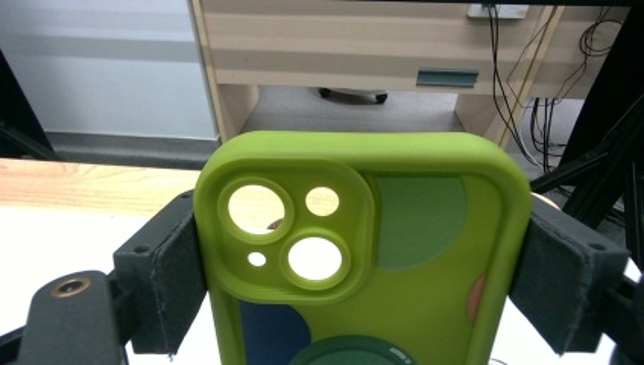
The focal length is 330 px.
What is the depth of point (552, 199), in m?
1.28
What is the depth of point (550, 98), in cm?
120.7
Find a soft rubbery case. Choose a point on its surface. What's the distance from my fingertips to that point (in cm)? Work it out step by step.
Where the fingertips would meet: at (347, 201), depth ≈ 11.2 cm
Soft rubbery case: at (419, 230), depth ≈ 7.7 cm
Ahead = object depth - fingertip depth = 7.7 - 11.2 = -3.5 cm
Right of the fingertips ≈ 1.4 cm
Down from the fingertips ≈ 0.5 cm
Total distance = √(ahead² + right² + down²) = √((-3.5)² + 1.4² + 0.5²) = 3.8 cm
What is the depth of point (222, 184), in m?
0.07
